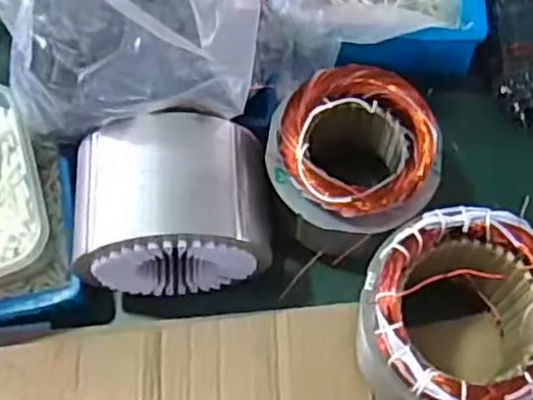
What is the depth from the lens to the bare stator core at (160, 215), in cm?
59.0
